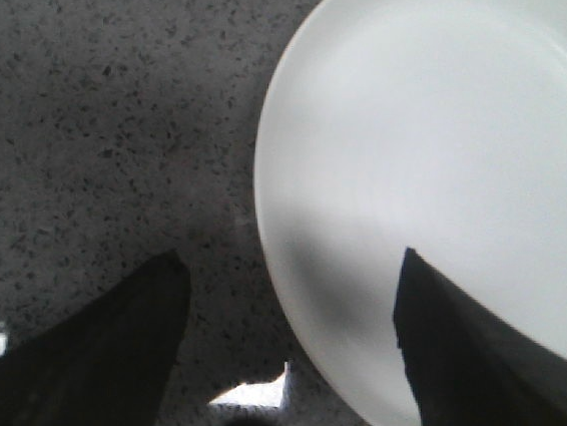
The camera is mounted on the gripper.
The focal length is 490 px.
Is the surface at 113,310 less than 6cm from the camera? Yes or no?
no
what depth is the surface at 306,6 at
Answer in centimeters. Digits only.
18.8
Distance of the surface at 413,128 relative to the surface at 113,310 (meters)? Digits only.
0.139
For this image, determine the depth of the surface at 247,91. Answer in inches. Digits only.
7.0
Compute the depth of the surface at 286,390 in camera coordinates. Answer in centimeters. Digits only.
17.0
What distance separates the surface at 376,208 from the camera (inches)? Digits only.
7.2
